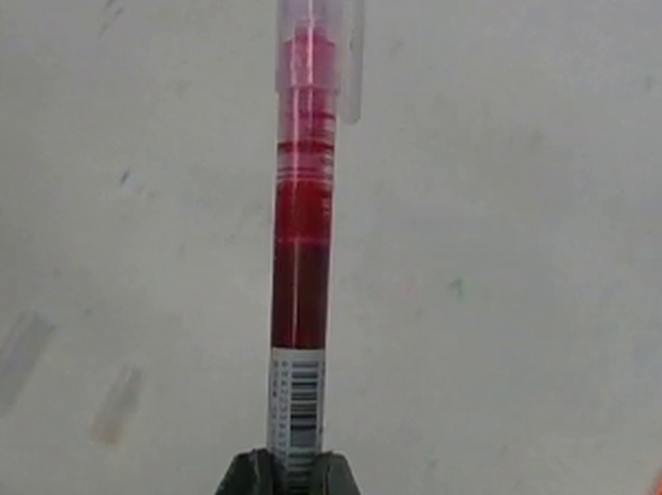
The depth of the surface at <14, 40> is 44cm.
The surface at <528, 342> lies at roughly 33cm from the camera.
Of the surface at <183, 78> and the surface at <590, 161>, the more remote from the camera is the surface at <183, 78>.
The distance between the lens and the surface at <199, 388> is 35cm.
